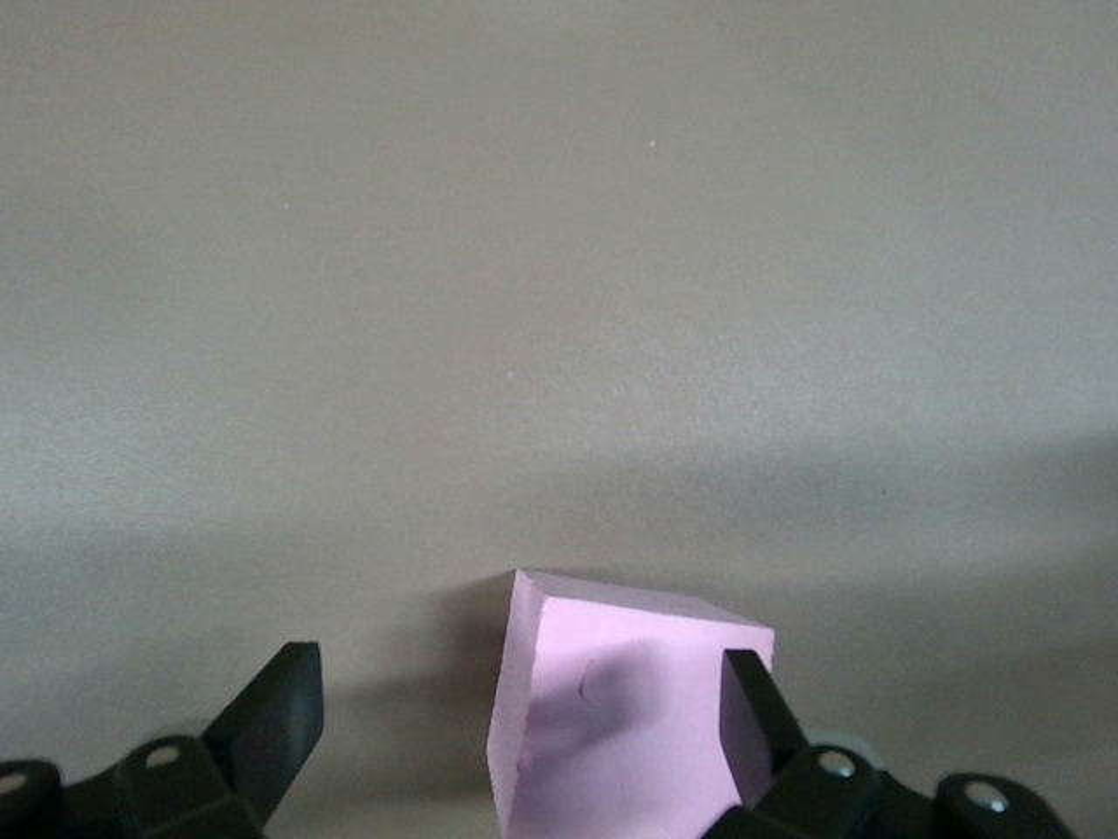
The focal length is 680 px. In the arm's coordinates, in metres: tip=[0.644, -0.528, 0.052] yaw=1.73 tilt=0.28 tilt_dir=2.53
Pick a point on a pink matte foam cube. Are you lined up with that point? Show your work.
Pink matte foam cube: pixel (603, 733)
Going straight down, the gripper lands at: (520, 680)
Offset right in the image: about 0.019 m
Offset up in the image: about -0.013 m
Image right, in the arm's axes = (cos(yaw), sin(yaw)) = (cos(1.73), sin(1.73)) = (-0.159, 0.987)
Image up, in the arm's axes = (-sin(yaw), cos(yaw)) = (-0.987, -0.159)
Move = offset right * image right + offset up * image up = 0.019 * (-0.159, 0.987) + (-0.013) * (-0.987, -0.159) = (0.010, 0.021) m
Goal = tip + move = (0.644, -0.528) + (0.010, 0.021) = (0.654, -0.507) m
Length of the move = sqrt(0.010^2 + 0.021^2) = 0.023 m
Lined up (within 0.02 m)? 0.023 >= 0.02, so no
